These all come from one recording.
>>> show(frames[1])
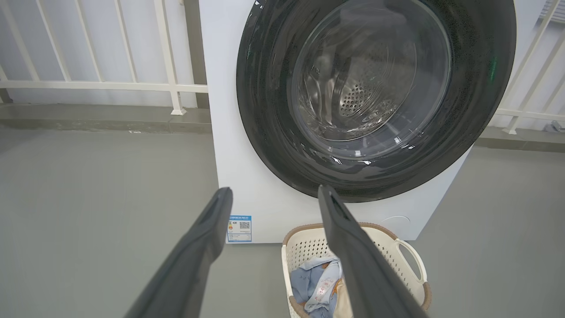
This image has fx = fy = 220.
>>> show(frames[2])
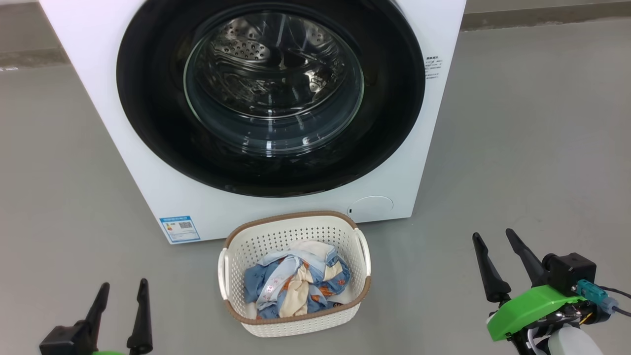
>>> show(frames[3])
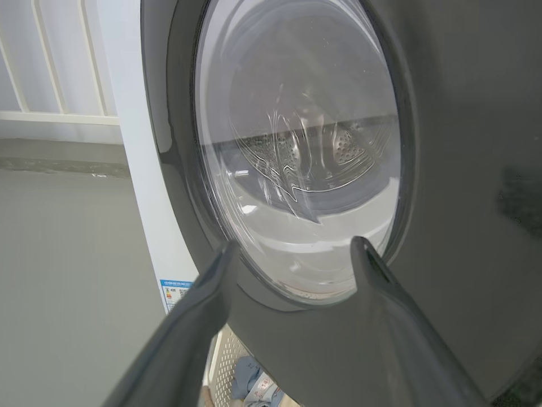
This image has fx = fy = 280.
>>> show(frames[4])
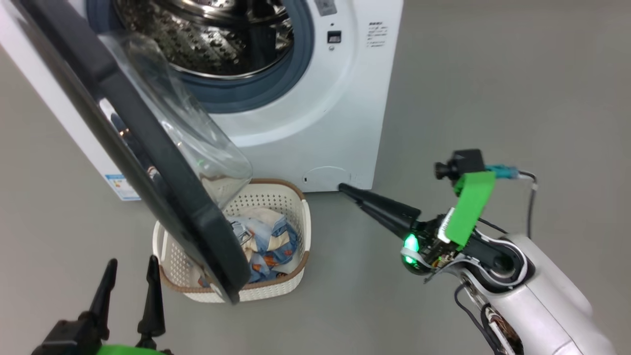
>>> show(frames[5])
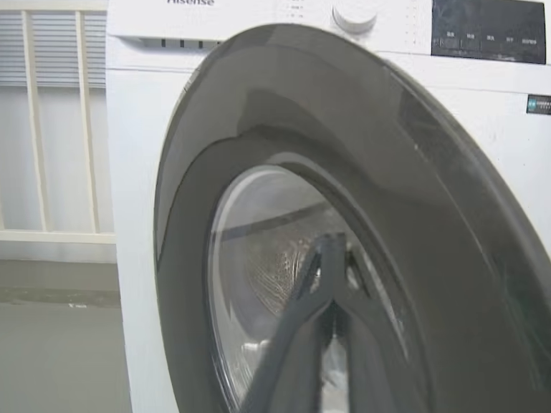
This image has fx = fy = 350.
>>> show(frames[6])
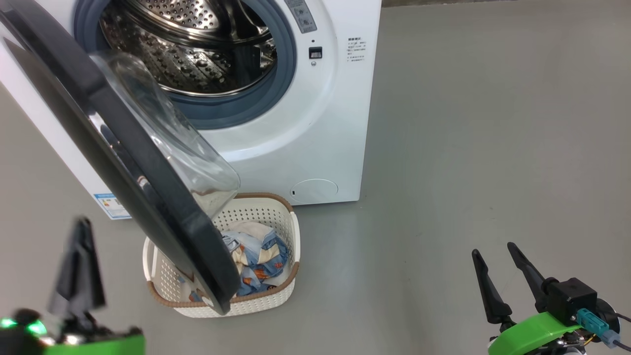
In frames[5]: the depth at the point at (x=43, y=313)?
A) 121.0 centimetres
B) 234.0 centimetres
A) 121.0 centimetres
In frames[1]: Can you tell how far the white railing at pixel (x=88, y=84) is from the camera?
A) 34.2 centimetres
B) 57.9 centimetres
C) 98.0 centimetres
C) 98.0 centimetres
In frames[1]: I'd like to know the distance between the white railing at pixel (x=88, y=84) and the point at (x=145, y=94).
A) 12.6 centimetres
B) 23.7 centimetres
B) 23.7 centimetres
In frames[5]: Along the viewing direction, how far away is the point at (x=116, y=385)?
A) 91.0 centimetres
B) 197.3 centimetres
A) 91.0 centimetres
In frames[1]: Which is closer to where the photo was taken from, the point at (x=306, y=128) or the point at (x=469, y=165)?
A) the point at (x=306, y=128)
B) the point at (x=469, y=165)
A) the point at (x=306, y=128)
